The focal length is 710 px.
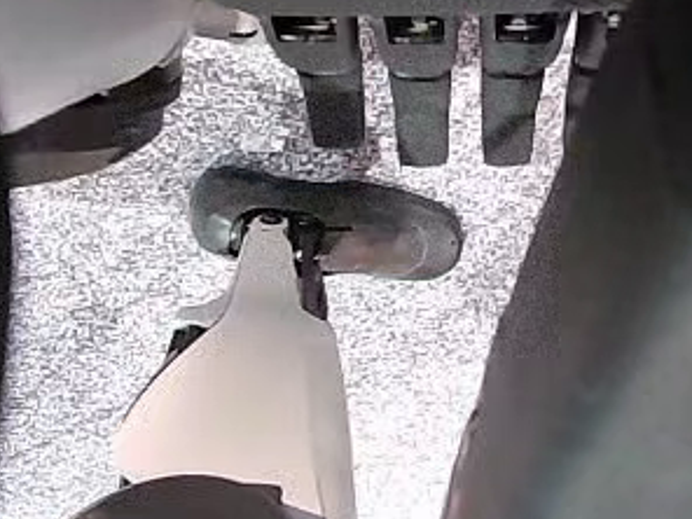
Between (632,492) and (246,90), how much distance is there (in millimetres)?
502

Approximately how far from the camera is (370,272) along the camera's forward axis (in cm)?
57.5

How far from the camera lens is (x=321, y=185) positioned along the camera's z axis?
0.568m

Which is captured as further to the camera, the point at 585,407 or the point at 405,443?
the point at 405,443

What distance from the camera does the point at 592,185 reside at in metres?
0.067

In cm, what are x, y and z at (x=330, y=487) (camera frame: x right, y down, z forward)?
(-0.5, 10.2, 33.4)

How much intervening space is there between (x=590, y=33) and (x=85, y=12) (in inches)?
4.18

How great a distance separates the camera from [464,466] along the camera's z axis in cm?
10.3

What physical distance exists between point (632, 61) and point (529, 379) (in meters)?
0.038

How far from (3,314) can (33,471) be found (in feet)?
2.402

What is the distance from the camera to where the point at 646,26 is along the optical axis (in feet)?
0.199

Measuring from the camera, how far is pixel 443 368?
0.653 m

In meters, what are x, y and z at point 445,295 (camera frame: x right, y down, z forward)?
(0.087, 0.032, 0.619)

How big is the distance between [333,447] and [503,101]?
24.4 centimetres

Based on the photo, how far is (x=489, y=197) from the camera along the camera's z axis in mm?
571

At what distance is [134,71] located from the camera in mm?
170

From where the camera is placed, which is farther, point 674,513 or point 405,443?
point 405,443

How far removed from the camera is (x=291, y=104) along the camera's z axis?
0.543 m

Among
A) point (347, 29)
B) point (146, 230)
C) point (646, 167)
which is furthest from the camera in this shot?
point (146, 230)

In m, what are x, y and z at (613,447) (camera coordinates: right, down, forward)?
(0.027, 0.019, 0.070)

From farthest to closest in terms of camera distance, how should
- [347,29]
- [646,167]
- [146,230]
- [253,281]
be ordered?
[146,230]
[253,281]
[347,29]
[646,167]

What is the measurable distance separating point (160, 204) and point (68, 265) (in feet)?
0.314
